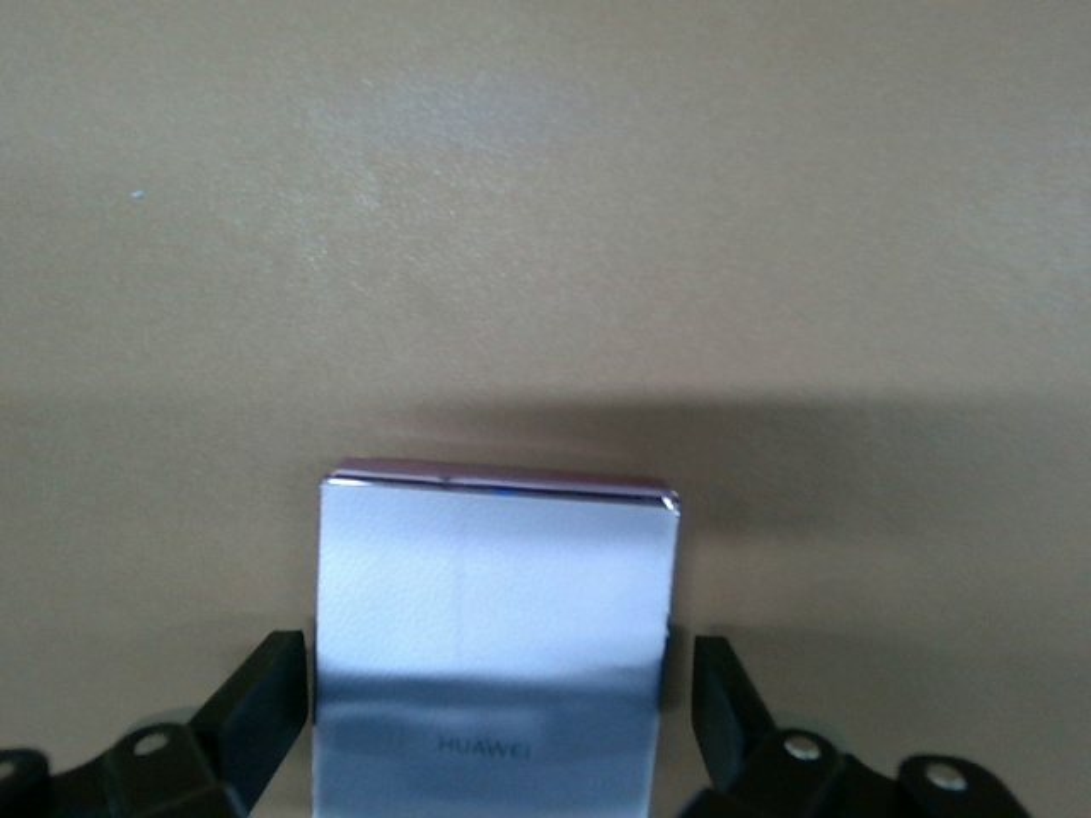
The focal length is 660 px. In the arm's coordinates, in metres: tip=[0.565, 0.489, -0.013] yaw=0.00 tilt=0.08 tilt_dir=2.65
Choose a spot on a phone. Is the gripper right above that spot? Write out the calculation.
Phone: pixel (495, 641)
Where the gripper would land: (506, 651)
Error right in the image: about 0.001 m
Error up in the image: about 0.014 m
Image right, in the arm's axes = (cos(yaw), sin(yaw)) = (cos(0.00), sin(0.00)) = (1.000, 0.000)
Image up, in the arm's axes = (-sin(yaw), cos(yaw)) = (0.000, 1.000)
Move = error right * image right + error up * image up = 0.001 * (1.000, 0.000) + 0.014 * (0.000, 1.000) = (0.001, 0.014) m
Target = tip + move = (0.565, 0.489) + (0.001, 0.014) = (0.566, 0.503) m
Length of the move = sqrt(0.001^2 + 0.014^2) = 0.014 m
Lined up (within 0.02 m)? 0.014 < 0.02, so yes
